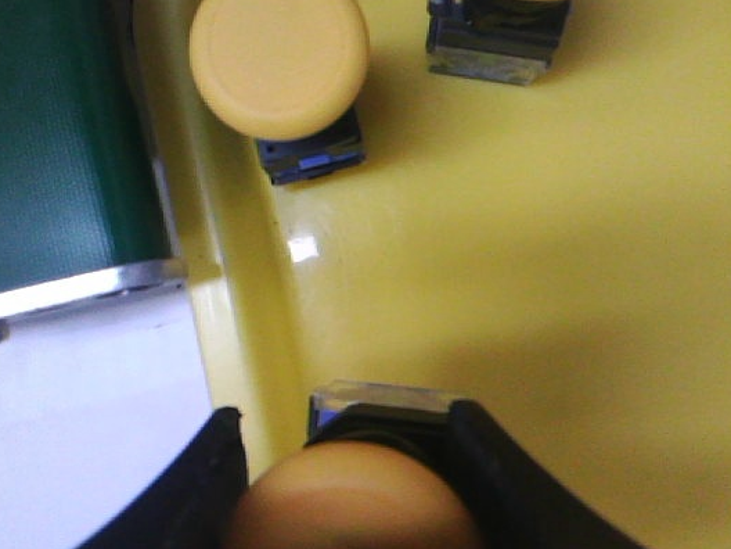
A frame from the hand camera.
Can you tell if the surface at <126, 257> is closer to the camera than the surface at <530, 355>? yes
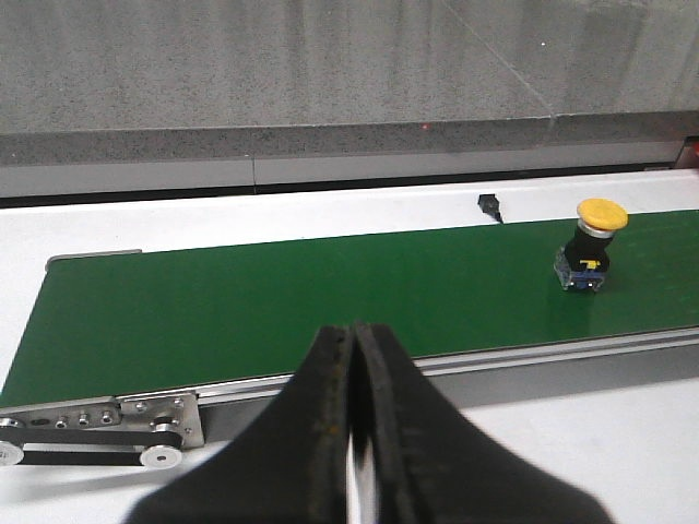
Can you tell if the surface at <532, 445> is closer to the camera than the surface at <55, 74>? yes
